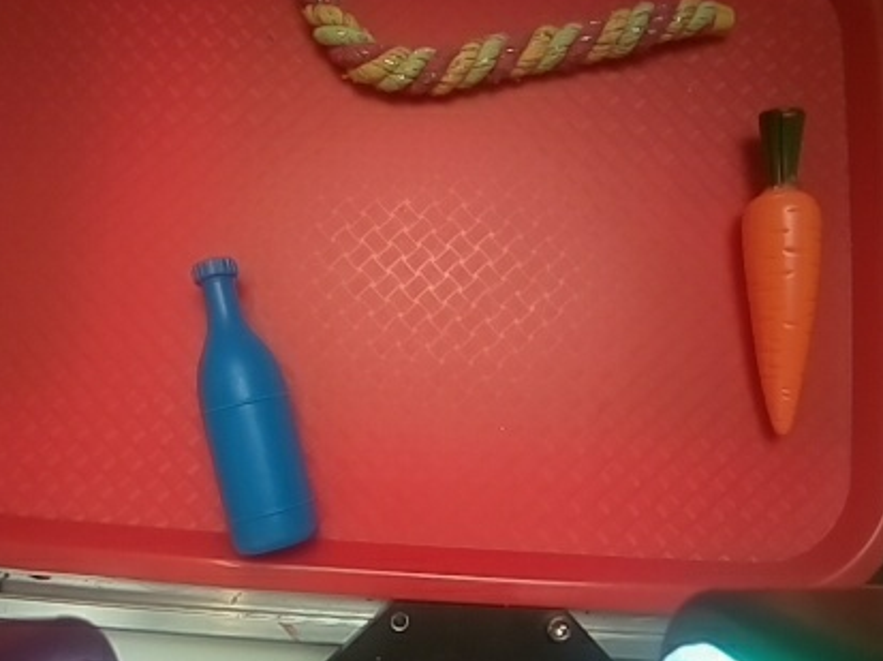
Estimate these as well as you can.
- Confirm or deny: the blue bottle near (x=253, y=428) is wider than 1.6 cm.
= yes
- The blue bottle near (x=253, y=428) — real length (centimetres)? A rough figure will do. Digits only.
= 12
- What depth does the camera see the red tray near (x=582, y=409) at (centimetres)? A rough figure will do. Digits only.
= 29
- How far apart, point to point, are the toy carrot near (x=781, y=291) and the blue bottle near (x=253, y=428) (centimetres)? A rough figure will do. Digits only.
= 22
